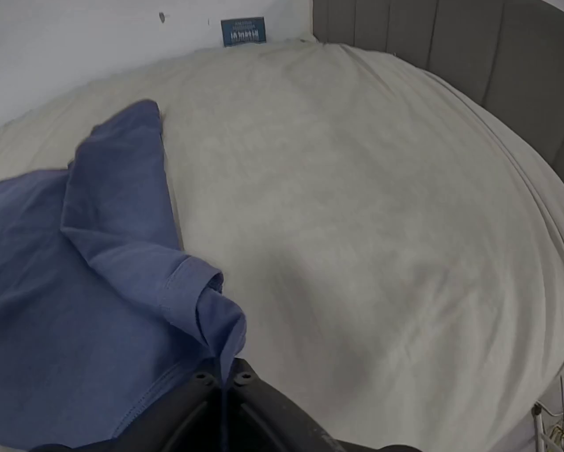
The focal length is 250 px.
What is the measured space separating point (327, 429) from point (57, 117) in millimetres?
701

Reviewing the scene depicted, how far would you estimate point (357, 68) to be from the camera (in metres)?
0.449

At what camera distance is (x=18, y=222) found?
0.507 ft

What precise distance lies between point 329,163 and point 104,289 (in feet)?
0.718

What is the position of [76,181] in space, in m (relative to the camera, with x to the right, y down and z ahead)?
(-0.195, -0.049, 0.184)

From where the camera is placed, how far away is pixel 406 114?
315 millimetres

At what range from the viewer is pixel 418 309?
0.460 ft

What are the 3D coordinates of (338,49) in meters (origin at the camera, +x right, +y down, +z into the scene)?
(0.180, -0.493, 0.596)

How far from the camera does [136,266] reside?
13.2cm

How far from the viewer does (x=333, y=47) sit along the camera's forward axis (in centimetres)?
63.1

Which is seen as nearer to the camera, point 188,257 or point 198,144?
point 188,257

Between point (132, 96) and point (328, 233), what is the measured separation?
0.458 m

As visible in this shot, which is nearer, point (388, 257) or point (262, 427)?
point (262, 427)

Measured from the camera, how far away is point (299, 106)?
317mm

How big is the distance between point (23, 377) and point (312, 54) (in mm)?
752

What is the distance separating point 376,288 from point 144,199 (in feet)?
0.620

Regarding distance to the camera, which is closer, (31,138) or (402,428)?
(402,428)

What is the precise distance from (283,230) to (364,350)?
0.096m

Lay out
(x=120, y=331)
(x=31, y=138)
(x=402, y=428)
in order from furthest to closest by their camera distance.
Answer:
(x=31, y=138) → (x=120, y=331) → (x=402, y=428)

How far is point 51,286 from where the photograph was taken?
0.423 feet

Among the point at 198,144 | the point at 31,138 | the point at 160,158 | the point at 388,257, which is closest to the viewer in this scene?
the point at 388,257

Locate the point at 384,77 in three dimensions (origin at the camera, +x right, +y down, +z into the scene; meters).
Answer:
(0.204, -0.279, 0.408)

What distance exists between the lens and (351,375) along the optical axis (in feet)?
0.389
